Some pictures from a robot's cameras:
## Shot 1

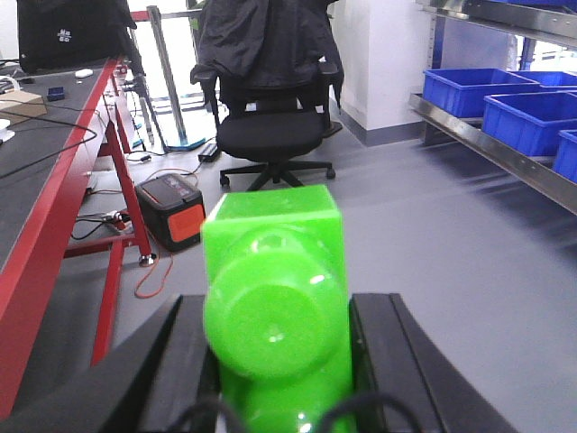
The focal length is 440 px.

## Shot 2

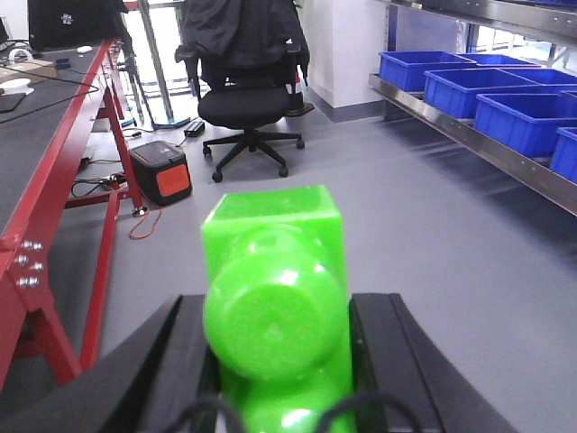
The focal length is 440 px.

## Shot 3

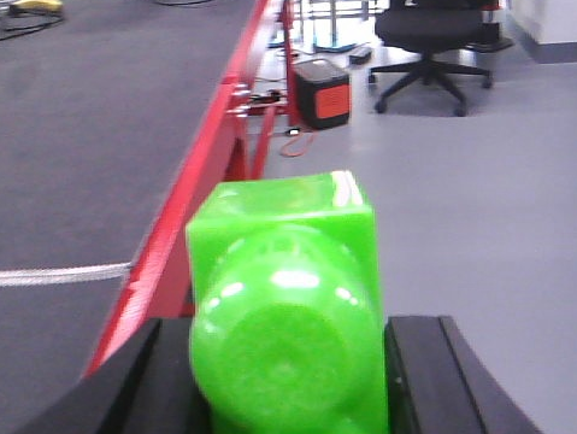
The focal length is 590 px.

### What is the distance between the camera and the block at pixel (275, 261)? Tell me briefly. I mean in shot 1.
Estimated at 9 centimetres.

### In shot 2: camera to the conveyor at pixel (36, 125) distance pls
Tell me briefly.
It's roughly 131 centimetres from the lens.

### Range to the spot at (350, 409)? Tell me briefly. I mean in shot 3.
About 10 centimetres.

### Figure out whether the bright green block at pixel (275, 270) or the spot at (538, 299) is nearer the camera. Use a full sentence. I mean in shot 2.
The bright green block at pixel (275, 270) is the nearer one.

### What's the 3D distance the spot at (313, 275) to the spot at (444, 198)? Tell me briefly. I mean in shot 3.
About 222 centimetres, straight-line.

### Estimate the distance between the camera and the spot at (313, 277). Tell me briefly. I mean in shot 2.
The depth is 9 centimetres.

